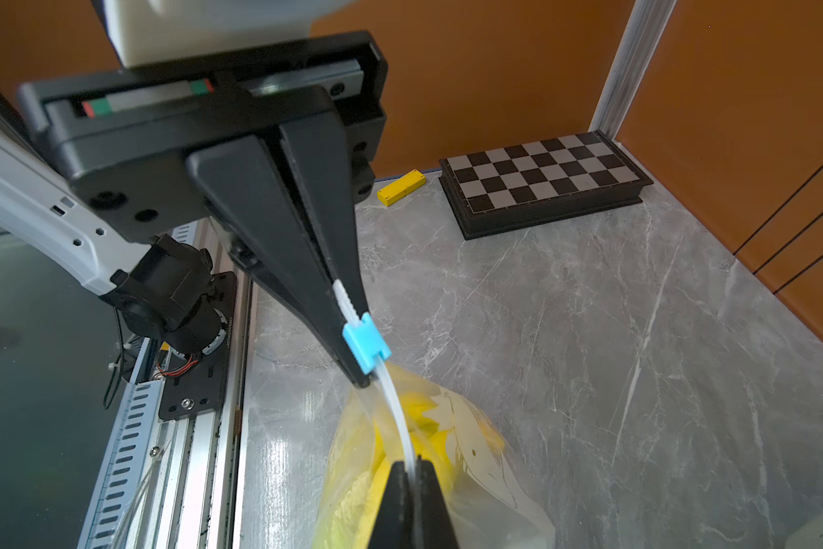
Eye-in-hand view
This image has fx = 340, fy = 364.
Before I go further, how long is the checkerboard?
32.2 cm
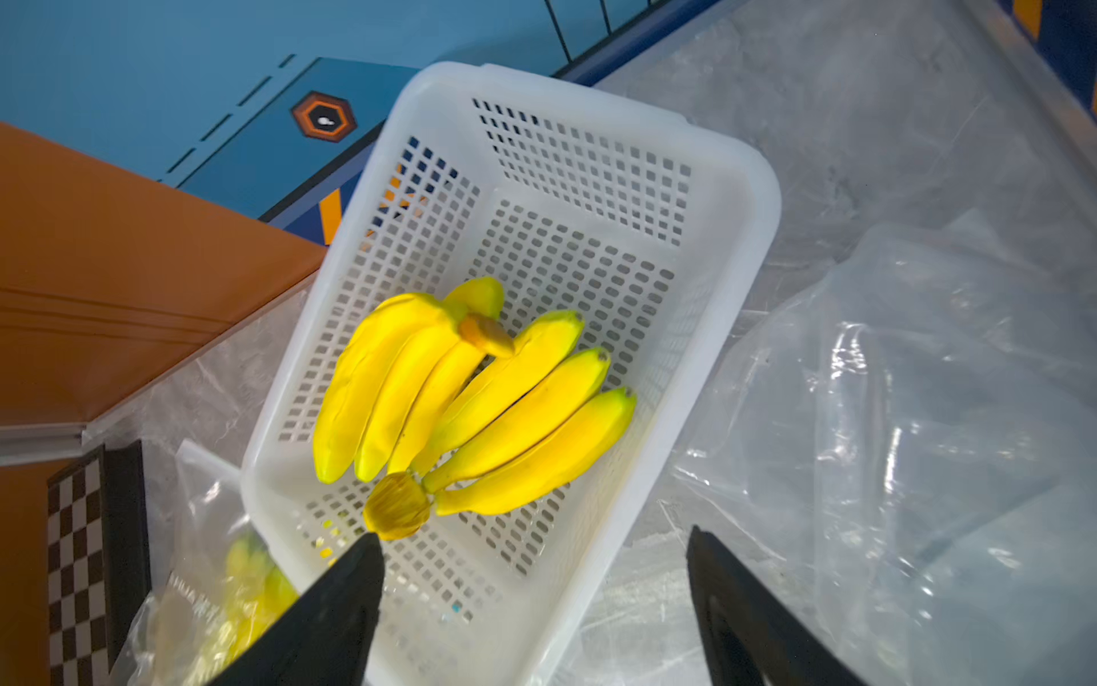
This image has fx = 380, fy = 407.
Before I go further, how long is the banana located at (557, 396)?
13.3 cm
